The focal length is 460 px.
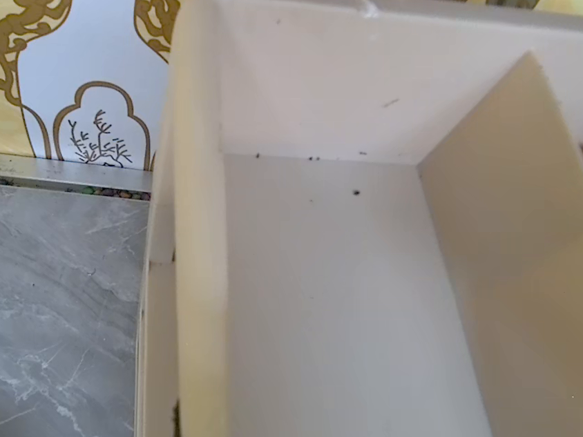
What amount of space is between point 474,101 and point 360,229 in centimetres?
6.1

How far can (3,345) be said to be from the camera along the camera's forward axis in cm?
29.8

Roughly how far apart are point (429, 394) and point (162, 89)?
0.824ft

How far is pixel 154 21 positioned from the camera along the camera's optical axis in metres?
0.278

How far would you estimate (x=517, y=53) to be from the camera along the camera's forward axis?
17.4cm

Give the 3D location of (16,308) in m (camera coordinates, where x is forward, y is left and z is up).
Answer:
(0.311, 0.204, -0.063)

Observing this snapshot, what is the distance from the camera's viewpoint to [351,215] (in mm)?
204

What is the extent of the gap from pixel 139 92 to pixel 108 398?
210 millimetres

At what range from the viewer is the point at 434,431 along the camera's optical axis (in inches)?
7.25

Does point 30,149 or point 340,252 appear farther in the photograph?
point 30,149

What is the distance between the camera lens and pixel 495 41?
0.167 m

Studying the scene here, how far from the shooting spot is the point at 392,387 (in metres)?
0.183

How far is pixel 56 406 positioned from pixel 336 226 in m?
0.237

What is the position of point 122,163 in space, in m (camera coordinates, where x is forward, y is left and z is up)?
(0.398, 0.154, 0.047)

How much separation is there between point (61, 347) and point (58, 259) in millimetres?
65

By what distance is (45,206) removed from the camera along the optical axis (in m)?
0.349

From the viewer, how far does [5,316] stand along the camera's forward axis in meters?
0.306

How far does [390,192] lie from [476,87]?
2.04 inches

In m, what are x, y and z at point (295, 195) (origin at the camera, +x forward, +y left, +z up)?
(0.200, 0.000, 0.009)
